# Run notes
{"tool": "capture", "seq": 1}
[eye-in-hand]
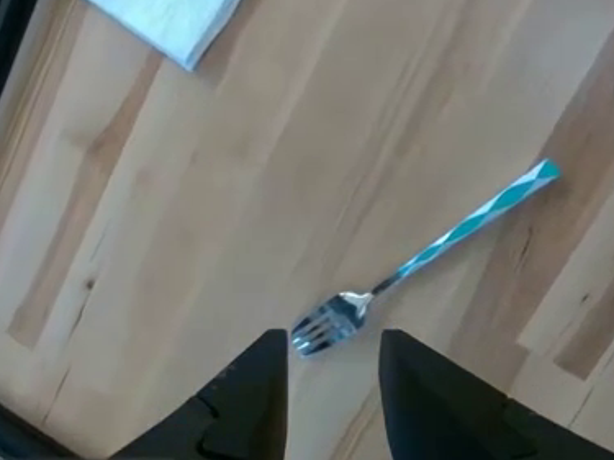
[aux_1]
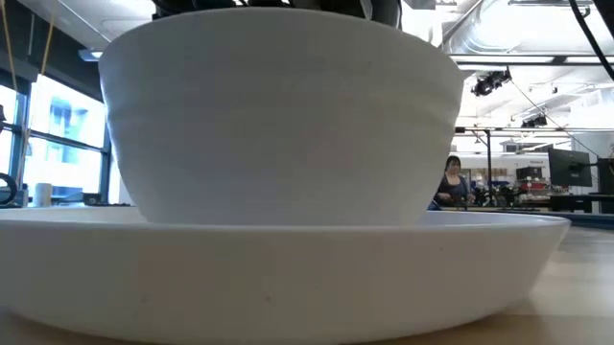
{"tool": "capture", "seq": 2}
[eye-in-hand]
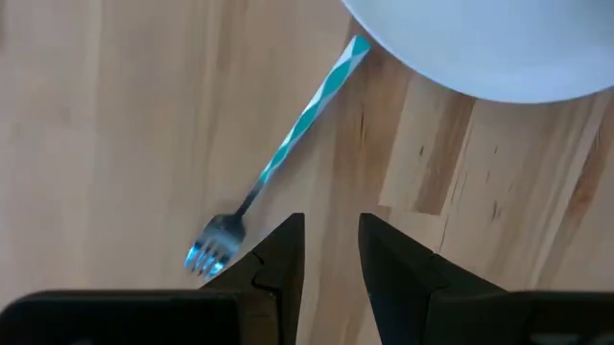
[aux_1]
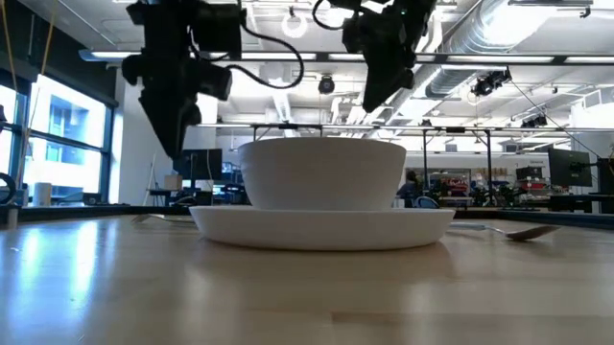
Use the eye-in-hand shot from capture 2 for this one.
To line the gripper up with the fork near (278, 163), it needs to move 2.9cm left.
